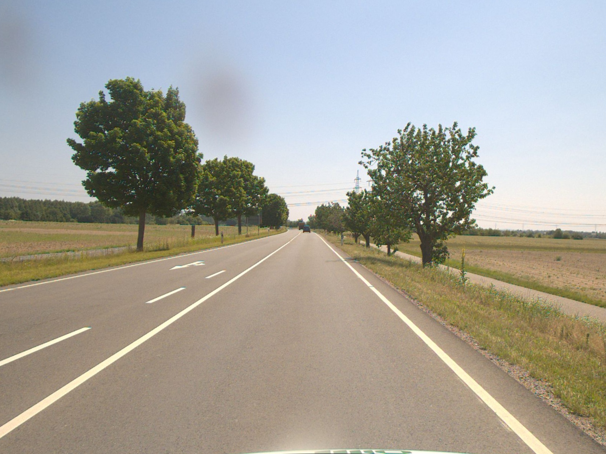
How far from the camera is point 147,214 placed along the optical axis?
128ft

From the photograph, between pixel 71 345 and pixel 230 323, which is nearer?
pixel 71 345

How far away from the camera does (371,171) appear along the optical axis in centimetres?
3158

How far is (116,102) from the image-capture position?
35905 mm

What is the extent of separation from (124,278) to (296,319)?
9.14 meters

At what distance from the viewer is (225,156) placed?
68400 millimetres

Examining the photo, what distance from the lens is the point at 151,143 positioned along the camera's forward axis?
34.5 meters

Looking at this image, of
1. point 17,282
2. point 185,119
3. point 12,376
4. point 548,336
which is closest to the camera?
point 12,376

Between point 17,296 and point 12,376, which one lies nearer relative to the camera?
point 12,376

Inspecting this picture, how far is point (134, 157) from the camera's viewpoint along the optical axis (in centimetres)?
3349

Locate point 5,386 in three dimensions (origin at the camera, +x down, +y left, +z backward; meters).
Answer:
(1.43, 2.80, -5.90)

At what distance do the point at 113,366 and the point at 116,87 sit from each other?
31.1m

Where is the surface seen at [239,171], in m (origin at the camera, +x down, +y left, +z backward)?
(-5.97, 7.13, -68.91)

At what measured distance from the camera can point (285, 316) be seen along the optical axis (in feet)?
34.4

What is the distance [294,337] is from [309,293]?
567 cm

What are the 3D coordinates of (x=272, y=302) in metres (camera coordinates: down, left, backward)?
(1.47, 0.61, -12.49)

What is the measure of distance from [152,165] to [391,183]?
48.8ft

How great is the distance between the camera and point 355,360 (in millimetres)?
7079

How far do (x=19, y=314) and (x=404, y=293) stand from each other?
818 cm

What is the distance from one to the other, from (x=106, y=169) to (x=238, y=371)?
29.8 m

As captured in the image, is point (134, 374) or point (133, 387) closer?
point (133, 387)

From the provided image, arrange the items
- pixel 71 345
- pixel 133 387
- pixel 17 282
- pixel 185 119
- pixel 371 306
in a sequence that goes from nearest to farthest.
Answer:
pixel 133 387 → pixel 71 345 → pixel 371 306 → pixel 17 282 → pixel 185 119

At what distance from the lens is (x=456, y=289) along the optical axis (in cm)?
1634
